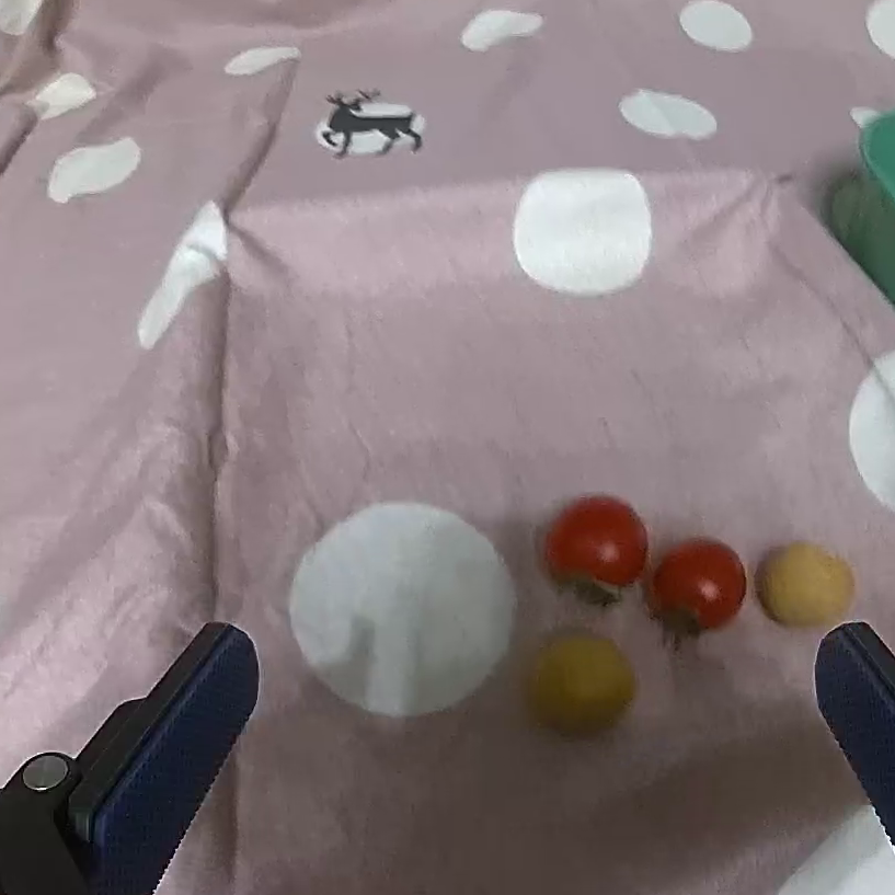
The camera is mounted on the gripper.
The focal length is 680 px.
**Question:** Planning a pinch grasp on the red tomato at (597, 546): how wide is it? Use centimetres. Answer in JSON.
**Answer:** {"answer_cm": 2.9}

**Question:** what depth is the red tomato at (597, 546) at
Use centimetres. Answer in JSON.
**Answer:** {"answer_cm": 18.7}

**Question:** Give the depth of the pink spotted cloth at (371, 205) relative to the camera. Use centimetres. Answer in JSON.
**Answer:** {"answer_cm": 28.1}

